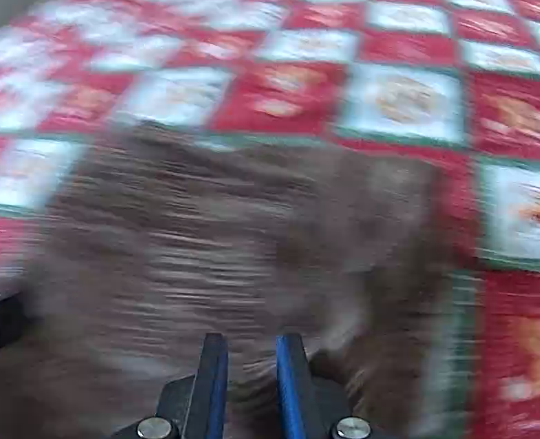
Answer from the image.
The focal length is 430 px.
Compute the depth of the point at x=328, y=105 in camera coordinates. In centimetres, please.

29.9

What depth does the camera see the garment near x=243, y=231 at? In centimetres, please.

17.9

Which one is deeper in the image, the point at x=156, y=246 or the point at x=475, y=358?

point at x=156, y=246

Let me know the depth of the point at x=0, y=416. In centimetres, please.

13.9

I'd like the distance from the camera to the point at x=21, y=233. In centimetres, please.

26.5

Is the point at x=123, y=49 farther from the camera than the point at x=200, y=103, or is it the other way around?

point at x=123, y=49

